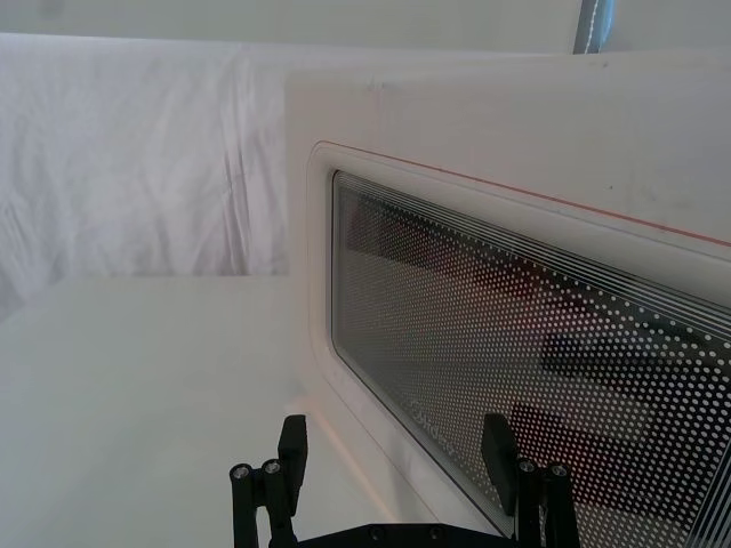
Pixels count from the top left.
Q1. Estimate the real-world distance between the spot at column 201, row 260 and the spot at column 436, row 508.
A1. approx. 55.5 centimetres

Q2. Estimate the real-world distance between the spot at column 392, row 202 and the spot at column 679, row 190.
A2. approx. 13.2 centimetres

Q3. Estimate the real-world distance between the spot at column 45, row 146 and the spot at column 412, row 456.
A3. approx. 65.2 centimetres

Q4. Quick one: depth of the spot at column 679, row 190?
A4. approx. 10.7 centimetres

